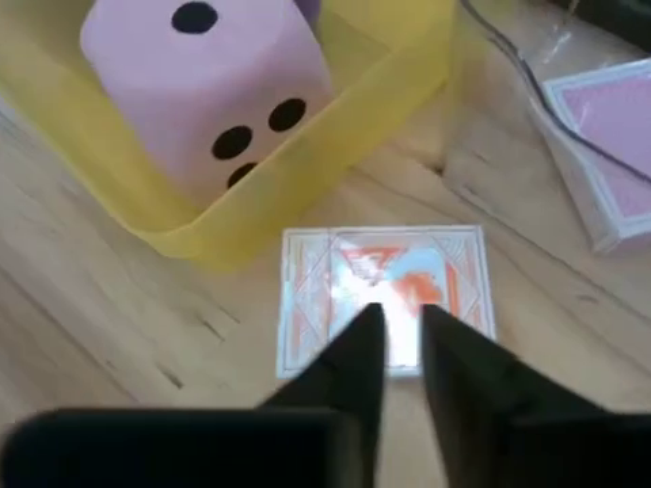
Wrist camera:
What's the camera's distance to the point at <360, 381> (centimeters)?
About 6.7 centimeters

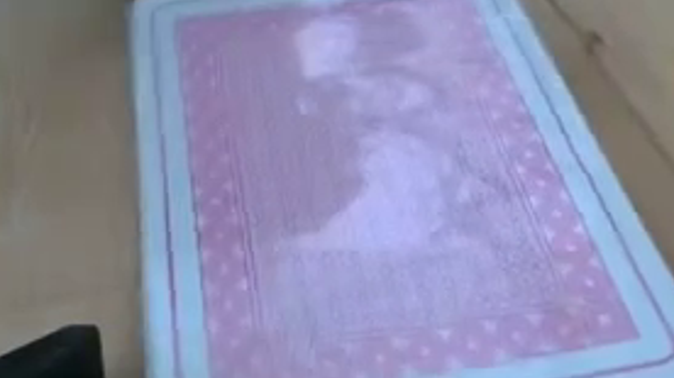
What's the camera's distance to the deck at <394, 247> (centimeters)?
About 10.0 centimeters

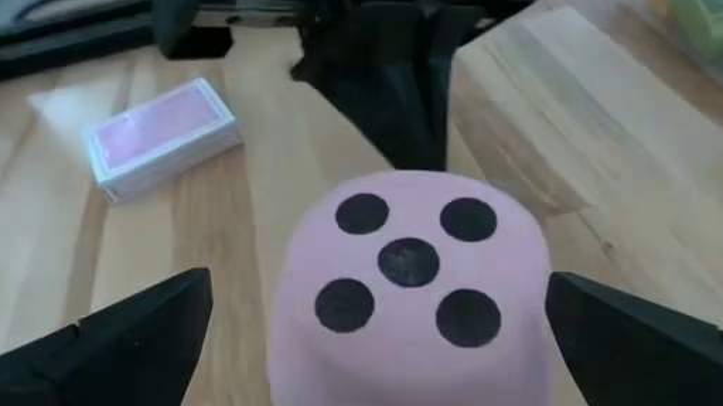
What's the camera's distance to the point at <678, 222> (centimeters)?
About 22.6 centimeters

